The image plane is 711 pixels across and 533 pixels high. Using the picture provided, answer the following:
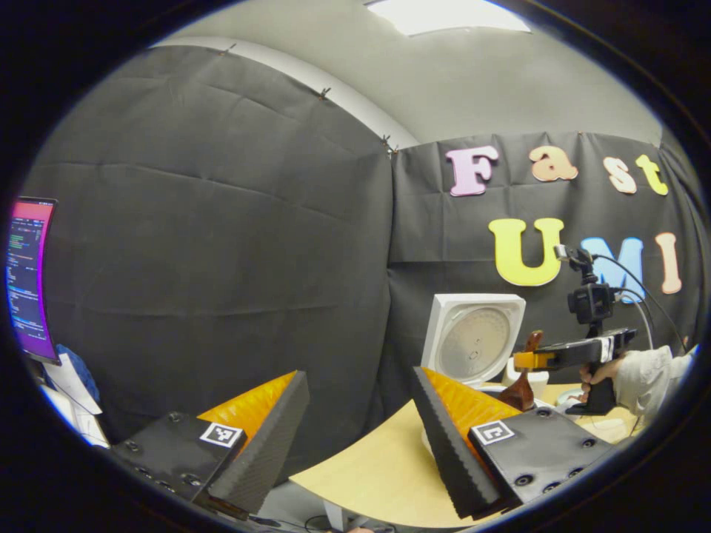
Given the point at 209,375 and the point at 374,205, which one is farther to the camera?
the point at 374,205

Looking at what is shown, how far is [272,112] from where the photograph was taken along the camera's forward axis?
722 millimetres

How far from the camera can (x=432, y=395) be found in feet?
0.343

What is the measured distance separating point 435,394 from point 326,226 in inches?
35.44

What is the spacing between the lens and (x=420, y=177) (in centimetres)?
128.5

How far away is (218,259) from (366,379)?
0.940 metres

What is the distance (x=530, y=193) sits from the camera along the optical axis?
2.756ft

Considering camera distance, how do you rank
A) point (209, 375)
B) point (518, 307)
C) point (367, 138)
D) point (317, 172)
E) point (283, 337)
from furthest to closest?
1. point (367, 138)
2. point (317, 172)
3. point (283, 337)
4. point (209, 375)
5. point (518, 307)

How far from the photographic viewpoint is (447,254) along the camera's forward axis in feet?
3.537

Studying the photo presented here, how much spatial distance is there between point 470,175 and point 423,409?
130.3cm

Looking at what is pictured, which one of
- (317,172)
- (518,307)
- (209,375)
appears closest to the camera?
(518,307)

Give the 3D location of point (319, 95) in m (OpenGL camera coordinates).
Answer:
(-0.190, 1.027, -0.929)

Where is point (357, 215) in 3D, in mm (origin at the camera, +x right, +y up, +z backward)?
(9, 277, -1111)

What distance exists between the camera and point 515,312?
47.3 centimetres

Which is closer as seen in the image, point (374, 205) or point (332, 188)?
point (332, 188)

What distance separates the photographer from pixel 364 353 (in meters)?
1.075

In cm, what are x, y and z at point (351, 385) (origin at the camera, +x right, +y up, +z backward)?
(-2.0, -63.8, -98.9)

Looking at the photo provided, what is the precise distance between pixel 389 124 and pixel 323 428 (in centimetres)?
338.7

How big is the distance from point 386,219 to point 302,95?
903 mm

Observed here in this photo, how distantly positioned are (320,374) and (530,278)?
0.980 m

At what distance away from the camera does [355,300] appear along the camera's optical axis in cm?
105.1

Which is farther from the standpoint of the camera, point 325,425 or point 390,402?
point 390,402

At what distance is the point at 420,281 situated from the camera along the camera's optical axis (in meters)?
1.141
